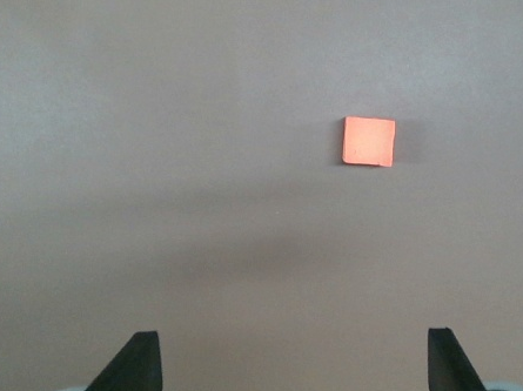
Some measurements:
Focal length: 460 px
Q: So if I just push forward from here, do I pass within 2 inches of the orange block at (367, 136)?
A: nope
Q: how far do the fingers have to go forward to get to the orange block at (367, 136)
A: 43.8 centimetres
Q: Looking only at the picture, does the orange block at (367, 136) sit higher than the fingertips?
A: yep
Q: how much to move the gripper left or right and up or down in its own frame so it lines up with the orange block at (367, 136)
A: 7.0 centimetres right and 5.4 centimetres up
